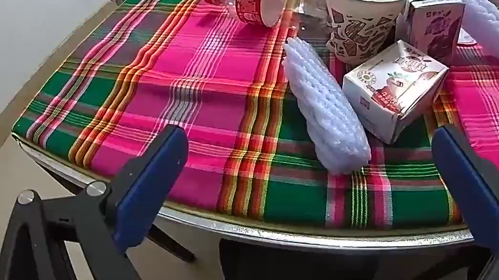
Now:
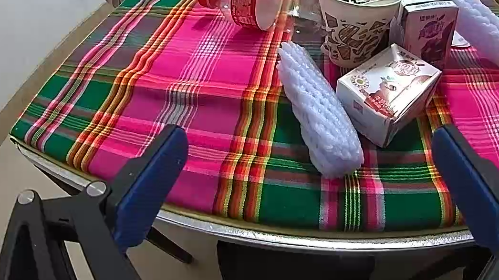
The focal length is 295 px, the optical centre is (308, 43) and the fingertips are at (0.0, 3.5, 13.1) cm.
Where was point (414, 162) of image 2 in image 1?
[422, 158]
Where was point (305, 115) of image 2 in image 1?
[311, 111]
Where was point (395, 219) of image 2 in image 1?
[403, 217]
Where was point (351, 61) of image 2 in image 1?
[358, 57]
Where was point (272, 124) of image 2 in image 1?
[277, 120]
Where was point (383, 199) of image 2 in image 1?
[390, 196]
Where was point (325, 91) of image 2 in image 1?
[331, 87]
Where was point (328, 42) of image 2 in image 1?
[334, 38]
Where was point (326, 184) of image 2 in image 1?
[332, 181]
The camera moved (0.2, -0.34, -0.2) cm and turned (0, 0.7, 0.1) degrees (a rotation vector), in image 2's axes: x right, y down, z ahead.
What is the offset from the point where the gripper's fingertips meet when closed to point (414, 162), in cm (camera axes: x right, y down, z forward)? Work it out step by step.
In image 1: (422, 158)
Lens distortion: too large to triangulate
Estimated depth ≈ 18.6 cm
Right of the camera ≈ 7.5 cm
Down from the camera ≈ 8.4 cm
From the fingertips = (right, down, depth) - fingertips = (7.5, 8.4, 18.6) - (0.0, 3.5, 13.1) = (7.5, 4.9, 5.5) cm
Between the fingers? no
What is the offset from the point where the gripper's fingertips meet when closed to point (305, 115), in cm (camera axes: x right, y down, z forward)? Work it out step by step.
In image 1: (311, 111)
Lens distortion: small
Corrected for the turn = (311, 111) rotated by (0, -0.7, -0.1) degrees = (308, 111)
Parallax in y = 111 - 115 = -4 px, too small to triangulate
Estimated depth ≈ 18.7 cm
Right of the camera = (x - centre x) × depth / focal length = (305 - 308) × 18.7 / 295 = -0.2 cm
Down from the camera = (y - centre y) × depth / focal length = (115 - 43) × 18.7 / 295 = 4.6 cm
From the fingertips = (right, down, depth) - fingertips = (-0.2, 4.6, 18.7) - (0.0, 3.5, 13.1) = (-0.2, 1.1, 5.6) cm
Between the fingers? no
